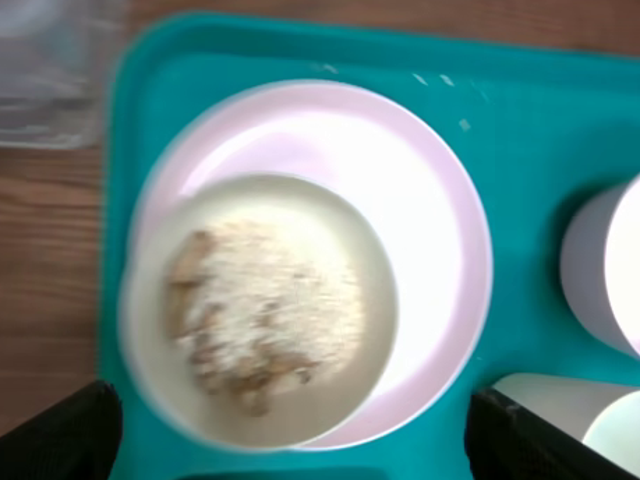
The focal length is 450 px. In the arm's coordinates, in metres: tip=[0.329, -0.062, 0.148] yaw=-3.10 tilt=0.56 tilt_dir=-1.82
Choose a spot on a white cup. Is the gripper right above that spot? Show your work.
White cup: pixel (636, 429)
Going straight down, the gripper lands at: (246, 336)
Offset right in the picture ~ 0.171 m
Offset up in the picture ~ -0.037 m
Picture right, in the arm's axes = (cos(yaw), sin(yaw)) = (cos(-3.10), sin(-3.10)) = (-0.999, -0.042)
Picture up, in the arm's axes = (-sin(yaw), cos(yaw)) = (0.042, -0.999)
Move = offset right * picture right + offset up * picture up = 0.171 * (-0.999, -0.042) + (-0.037) * (0.042, -0.999) = (-0.172, 0.030) m
Goal = tip + move = (0.329, -0.062) + (-0.172, 0.030) = (0.157, -0.032) m
Distance to move = sqrt((-0.172)**2 + 0.030**2) = 0.175 m
Lined up (within 0.02 m)? 0.175 >= 0.02, so no
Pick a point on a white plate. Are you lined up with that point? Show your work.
White plate: pixel (418, 187)
Going straight down, the gripper lands at: (246, 336)
Offset right in the picture ~ 0.094 m
Offset up in the picture ~ 0.079 m
Picture right, in the arm's axes = (cos(yaw), sin(yaw)) = (cos(-3.10), sin(-3.10)) = (-0.999, -0.042)
Picture up, in the arm's axes = (-sin(yaw), cos(yaw)) = (0.042, -0.999)
Move = offset right * picture right + offset up * picture up = 0.094 * (-0.999, -0.042) + 0.079 * (0.042, -0.999) = (-0.091, -0.083) m
Goal = tip + move = (0.329, -0.062) + (-0.091, -0.083) = (0.238, -0.145) m
Distance to move = sqrt((-0.091)**2 + (-0.083)**2) = 0.123 m
Lined up (within 0.02 m)? 0.123 >= 0.02, so no
